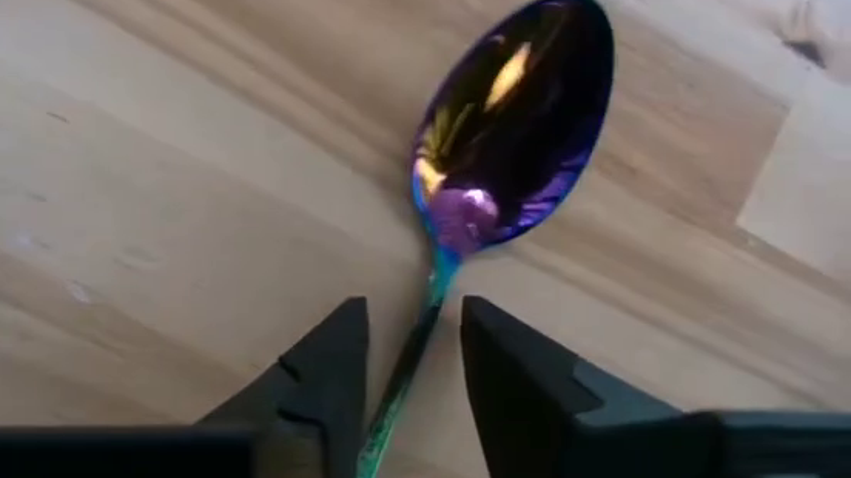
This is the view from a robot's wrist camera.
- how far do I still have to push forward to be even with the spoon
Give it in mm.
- 5mm
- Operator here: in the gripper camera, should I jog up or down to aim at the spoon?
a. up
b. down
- a. up
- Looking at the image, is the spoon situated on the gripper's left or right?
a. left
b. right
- b. right
